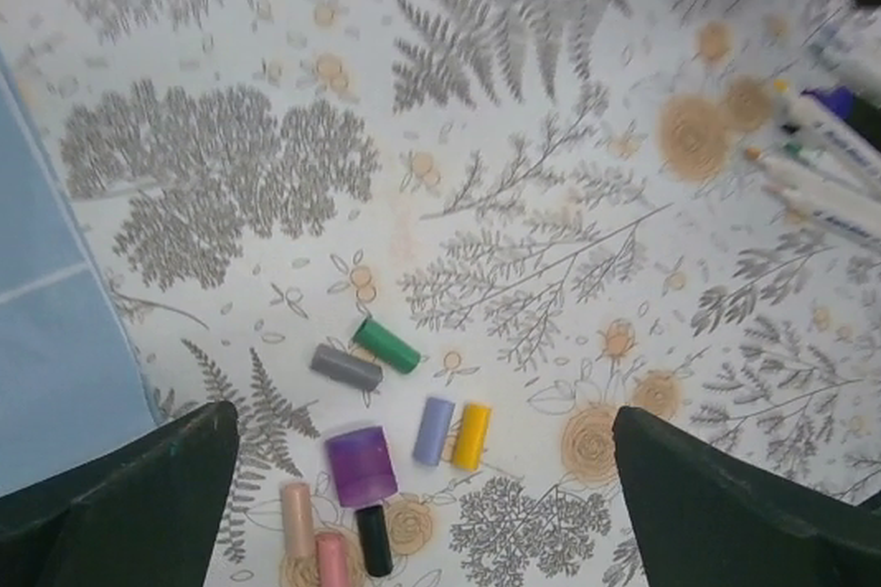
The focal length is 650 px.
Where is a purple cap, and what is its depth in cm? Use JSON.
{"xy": [357, 455], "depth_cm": 28.2}
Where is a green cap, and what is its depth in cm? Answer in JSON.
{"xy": [372, 335], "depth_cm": 29.1}
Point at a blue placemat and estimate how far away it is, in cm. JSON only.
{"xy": [27, 376], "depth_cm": 25.7}
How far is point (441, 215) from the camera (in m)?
0.308
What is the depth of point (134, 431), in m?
0.245
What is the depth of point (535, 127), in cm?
32.1
